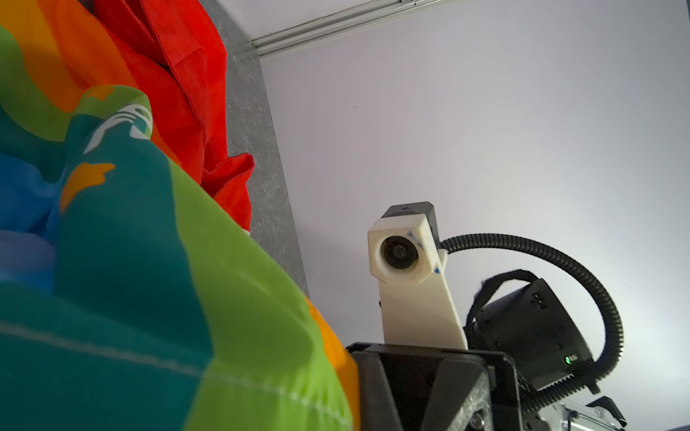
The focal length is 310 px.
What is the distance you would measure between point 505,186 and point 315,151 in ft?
1.434

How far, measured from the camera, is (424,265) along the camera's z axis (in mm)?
150

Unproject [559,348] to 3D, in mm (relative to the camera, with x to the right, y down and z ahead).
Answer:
(136, 78, 196)

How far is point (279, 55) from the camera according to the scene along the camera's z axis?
2.358ft

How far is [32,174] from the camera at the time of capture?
16.0 cm

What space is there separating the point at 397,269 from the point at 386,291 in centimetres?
1.5

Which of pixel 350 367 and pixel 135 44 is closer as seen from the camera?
pixel 350 367

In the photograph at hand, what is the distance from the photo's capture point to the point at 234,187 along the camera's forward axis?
36.8 centimetres

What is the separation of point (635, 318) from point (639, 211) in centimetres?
22.2

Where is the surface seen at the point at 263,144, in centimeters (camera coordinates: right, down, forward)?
(-15.8, -13.1, 60.4)

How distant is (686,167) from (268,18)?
0.949 meters

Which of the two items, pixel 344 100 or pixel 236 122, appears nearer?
pixel 236 122

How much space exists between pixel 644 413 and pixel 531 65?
2.515ft

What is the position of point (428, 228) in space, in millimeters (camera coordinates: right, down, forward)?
(41, 5, 151)

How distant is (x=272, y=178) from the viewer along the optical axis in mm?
608

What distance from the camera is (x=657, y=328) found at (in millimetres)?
676

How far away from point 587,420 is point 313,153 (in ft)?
2.009

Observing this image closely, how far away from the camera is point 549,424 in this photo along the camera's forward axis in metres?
0.288

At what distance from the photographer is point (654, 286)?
2.202 ft

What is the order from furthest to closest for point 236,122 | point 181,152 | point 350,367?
point 236,122 → point 181,152 → point 350,367

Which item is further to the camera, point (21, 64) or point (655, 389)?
point (655, 389)

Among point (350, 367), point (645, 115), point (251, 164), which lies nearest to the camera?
point (350, 367)

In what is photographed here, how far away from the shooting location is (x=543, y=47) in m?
0.665
